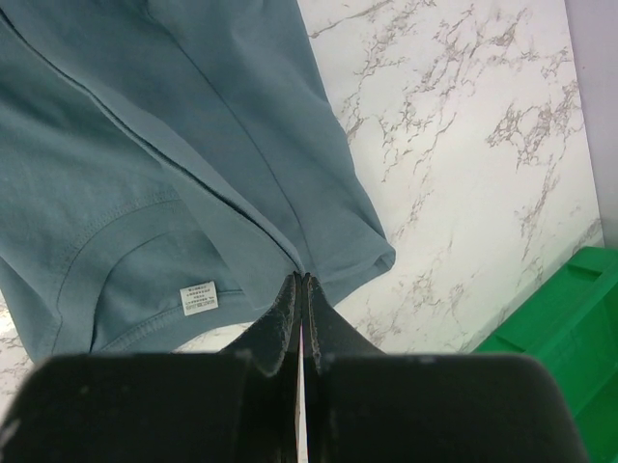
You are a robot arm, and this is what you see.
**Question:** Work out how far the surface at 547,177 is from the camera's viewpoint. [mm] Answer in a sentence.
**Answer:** Measured from the camera, the surface at 547,177 is 404 mm away.

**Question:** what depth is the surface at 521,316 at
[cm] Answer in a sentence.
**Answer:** The z-distance from the camera to the surface at 521,316 is 40.9 cm.

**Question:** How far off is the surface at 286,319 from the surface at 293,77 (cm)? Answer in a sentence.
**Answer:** Taking depth into account, the surface at 293,77 and the surface at 286,319 are 21.1 cm apart.

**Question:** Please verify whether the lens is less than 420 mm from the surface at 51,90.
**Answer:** yes

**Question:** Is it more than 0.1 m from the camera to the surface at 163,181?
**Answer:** yes

